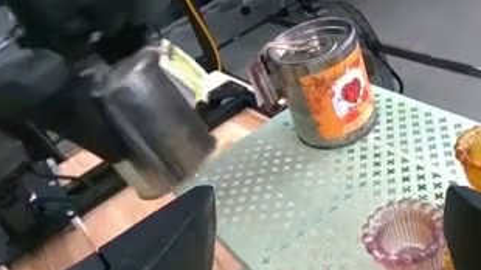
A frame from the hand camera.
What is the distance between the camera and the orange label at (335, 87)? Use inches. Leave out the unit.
16.1
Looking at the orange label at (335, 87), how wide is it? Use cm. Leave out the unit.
5.7
